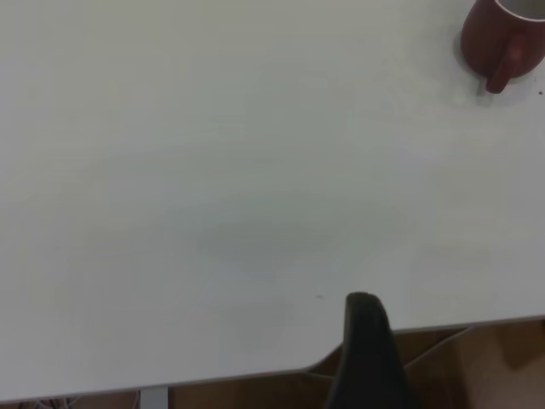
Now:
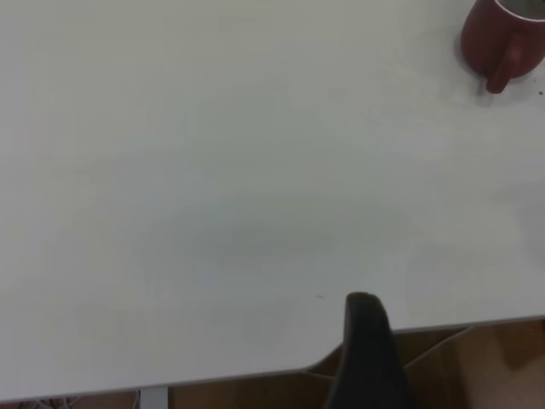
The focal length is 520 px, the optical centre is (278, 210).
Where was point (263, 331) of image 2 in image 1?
[263, 332]
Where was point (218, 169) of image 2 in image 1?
[218, 170]
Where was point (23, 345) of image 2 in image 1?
[22, 345]
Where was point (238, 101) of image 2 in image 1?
[238, 101]
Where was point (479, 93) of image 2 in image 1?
[479, 93]
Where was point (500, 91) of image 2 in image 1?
[500, 91]
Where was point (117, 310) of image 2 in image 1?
[117, 310]
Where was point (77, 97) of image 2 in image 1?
[77, 97]
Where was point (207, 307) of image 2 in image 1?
[206, 307]
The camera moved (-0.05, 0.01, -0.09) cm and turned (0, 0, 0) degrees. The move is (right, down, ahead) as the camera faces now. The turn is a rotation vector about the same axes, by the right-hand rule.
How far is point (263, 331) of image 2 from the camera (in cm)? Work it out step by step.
Match in image 1: (263, 332)
Lens distortion: small
Without the rotation = (263, 332) rotated by (0, 0, 0) degrees = (263, 332)
Shift in y = 332 - 331 = 1 px, too small to triangulate
Depth by eye ~ 46.0 cm
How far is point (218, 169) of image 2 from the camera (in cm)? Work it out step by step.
Match in image 1: (218, 170)
Lens distortion: small
Without the rotation = (218, 170) rotated by (0, 0, 0) degrees = (218, 170)
Shift in y = 170 - 169 = 1 px, too small to triangulate
Depth by eye ~ 52.6 cm
